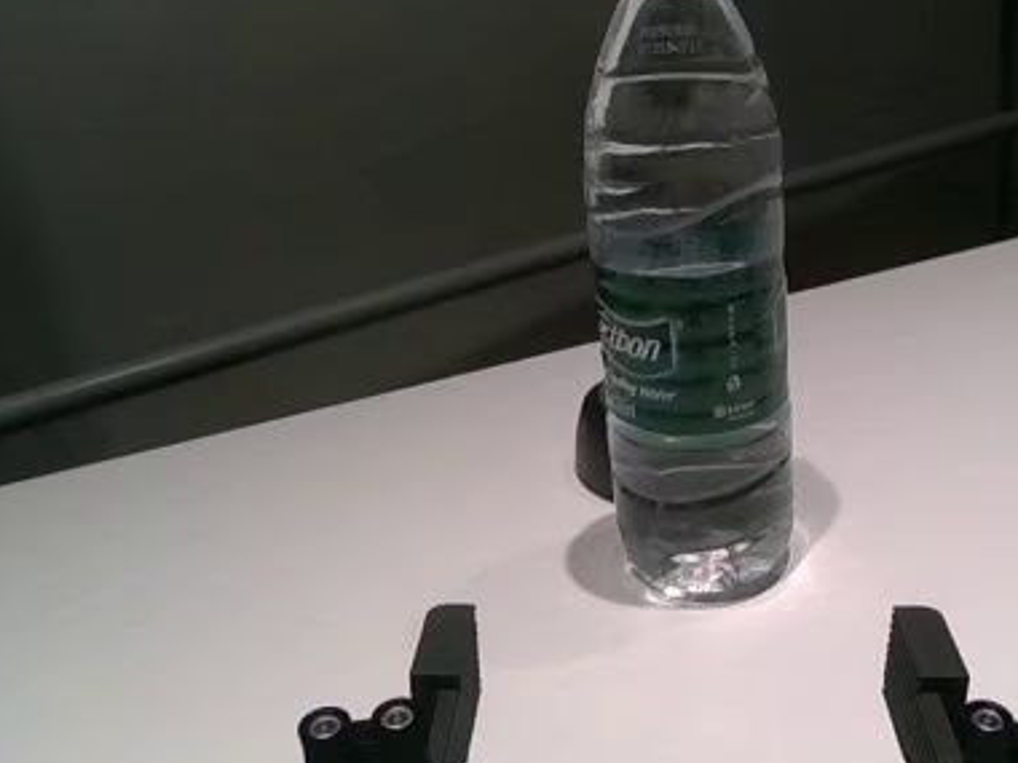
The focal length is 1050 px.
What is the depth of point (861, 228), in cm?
134.5
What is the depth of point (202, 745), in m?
0.317
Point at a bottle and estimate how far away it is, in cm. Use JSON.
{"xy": [681, 137], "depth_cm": 30.6}
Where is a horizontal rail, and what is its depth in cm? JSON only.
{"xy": [194, 360], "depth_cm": 78.0}
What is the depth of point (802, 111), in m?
1.221
